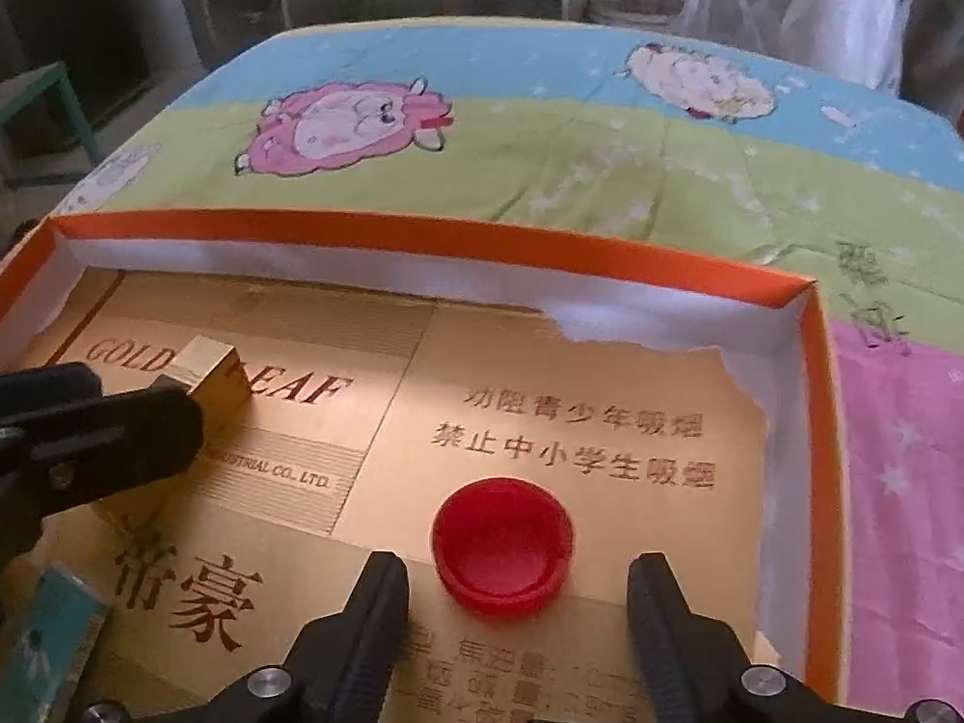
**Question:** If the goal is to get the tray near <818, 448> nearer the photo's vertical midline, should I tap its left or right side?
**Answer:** Right

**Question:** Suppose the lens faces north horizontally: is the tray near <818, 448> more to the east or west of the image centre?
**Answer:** East

